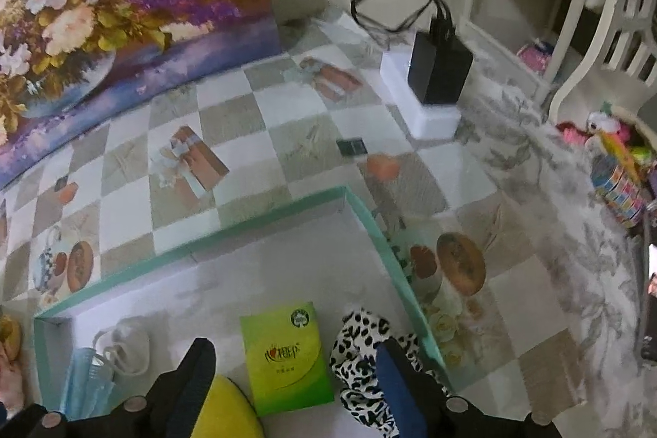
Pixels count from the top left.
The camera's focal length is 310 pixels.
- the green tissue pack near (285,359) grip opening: 5 centimeters.
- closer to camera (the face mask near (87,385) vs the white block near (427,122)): The face mask.
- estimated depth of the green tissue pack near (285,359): 18 centimeters.
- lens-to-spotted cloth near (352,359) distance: 16 centimeters.
